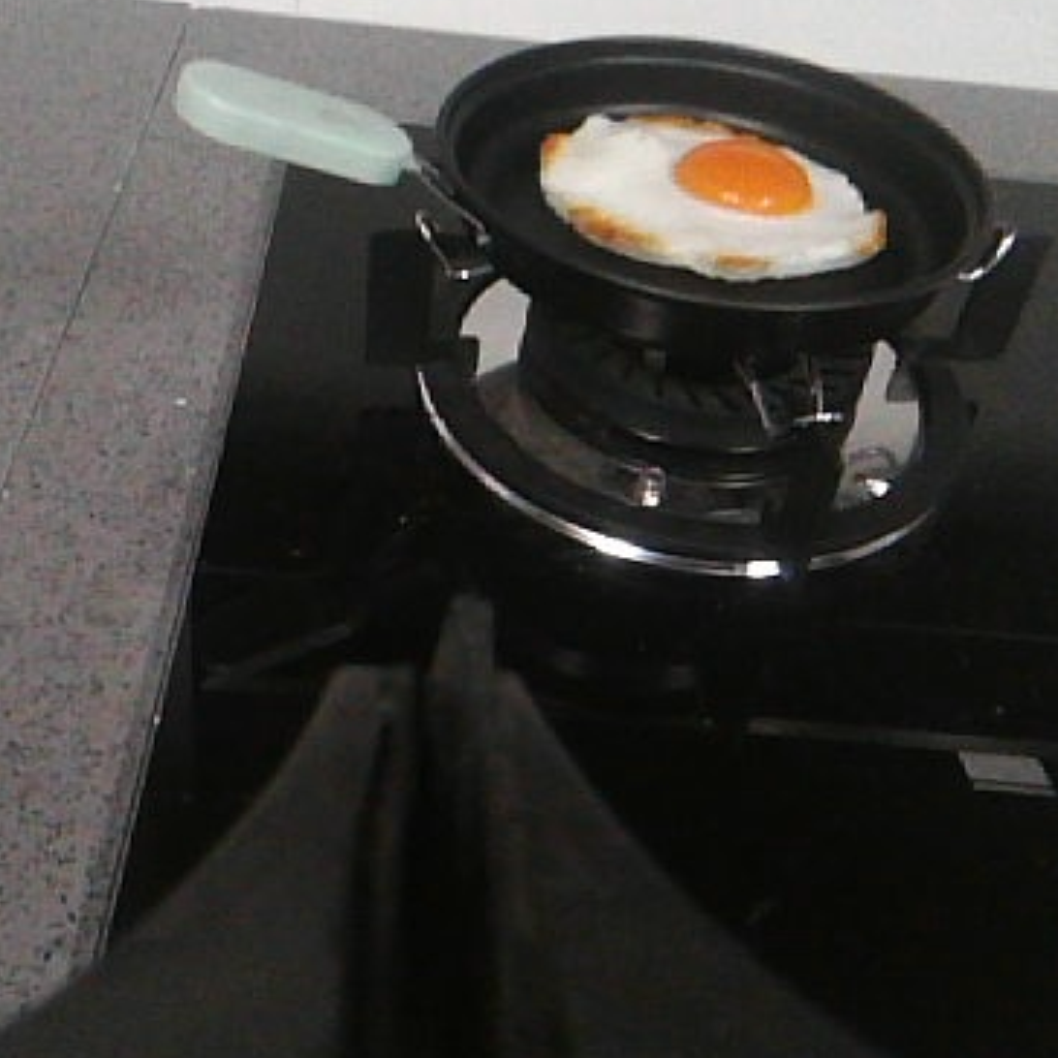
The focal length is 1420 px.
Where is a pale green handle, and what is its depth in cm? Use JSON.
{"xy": [289, 120], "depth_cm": 36.6}
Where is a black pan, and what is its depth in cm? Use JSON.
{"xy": [713, 77], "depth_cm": 48.0}
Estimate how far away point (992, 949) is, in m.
0.327
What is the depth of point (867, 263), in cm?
42.4
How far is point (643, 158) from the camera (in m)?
0.447
